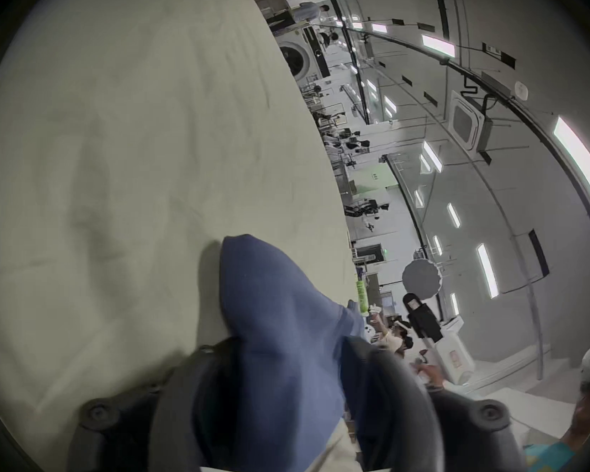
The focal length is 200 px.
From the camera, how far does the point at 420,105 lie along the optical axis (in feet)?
17.725

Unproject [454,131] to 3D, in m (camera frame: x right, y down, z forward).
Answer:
(3.278, -2.258, 2.982)

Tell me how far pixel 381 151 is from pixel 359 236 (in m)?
4.040

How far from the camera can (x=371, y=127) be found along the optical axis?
6552 mm

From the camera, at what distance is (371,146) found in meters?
6.845

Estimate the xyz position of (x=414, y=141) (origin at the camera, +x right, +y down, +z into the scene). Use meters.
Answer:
(4.609, -3.778, 6.448)

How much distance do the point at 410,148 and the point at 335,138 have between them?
356.6 centimetres

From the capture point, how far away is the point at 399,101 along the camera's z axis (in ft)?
21.415

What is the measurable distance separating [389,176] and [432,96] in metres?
4.695

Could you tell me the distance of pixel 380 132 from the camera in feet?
20.911

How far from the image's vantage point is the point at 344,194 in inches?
223.40

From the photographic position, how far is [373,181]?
5.568m

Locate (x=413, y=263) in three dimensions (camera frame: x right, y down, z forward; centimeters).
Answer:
(237.1, 52.4, 357.0)

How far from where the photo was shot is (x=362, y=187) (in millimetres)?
5566

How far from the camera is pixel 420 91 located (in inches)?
242.49
